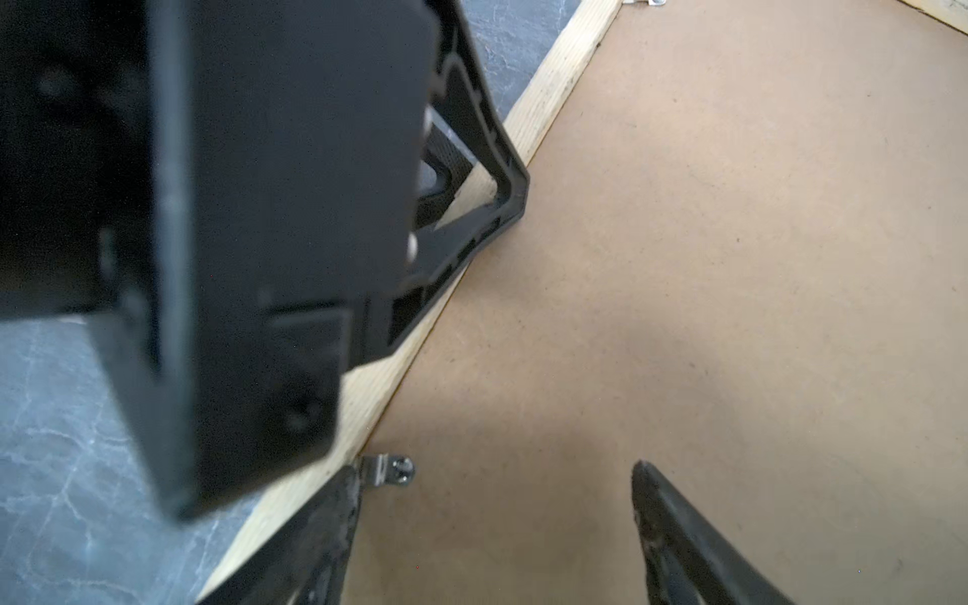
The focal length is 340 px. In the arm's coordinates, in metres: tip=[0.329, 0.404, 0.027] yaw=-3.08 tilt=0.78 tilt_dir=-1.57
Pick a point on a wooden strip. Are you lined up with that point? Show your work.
Wooden strip: pixel (371, 383)
Where the gripper would land if lowered straight down: (489, 474)
Error right in the picture ~ -0.037 m
Error up in the picture ~ 0.026 m
Picture right, in the arm's axes = (cos(yaw), sin(yaw)) = (cos(-3.08), sin(-3.08)) = (-0.998, -0.062)
Picture up, in the arm's axes = (-sin(yaw), cos(yaw)) = (0.062, -0.998)
Move = error right * picture right + error up * picture up = -0.037 * (-0.998, -0.062) + 0.026 * (0.062, -0.998) = (0.039, -0.024) m
New position = tip + move = (0.329, 0.404) + (0.039, -0.024) = (0.368, 0.380) m
Distance to move = sqrt(0.039**2 + (-0.024)**2) = 0.046 m
Lined up (within 0.02 m)? 0.046 >= 0.02, so no
